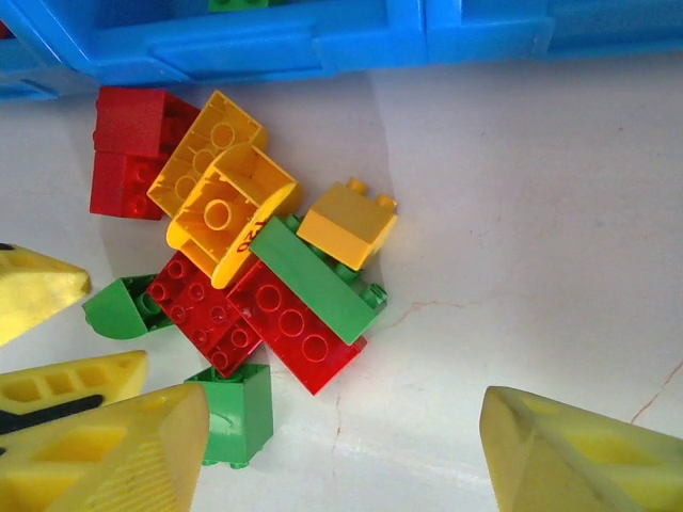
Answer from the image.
In camera coordinates, the green cube at (236,415) has a depth of 8 inches.
Given point (228,18) and point (456,484), the farther one from the lens is point (456,484).
Between point (614,19) and point (623,102), the more distant from the lens is point (623,102).
The camera is separated from point (652,332) by 7 inches.
The 3D distance between the green cube at (236,415) and point (485,378) comes to 5 inches.
In the real scene, point (614,19) and point (535,147) are separated by 2 inches, point to point.
Point (535,147) is at a depth of 7 inches.
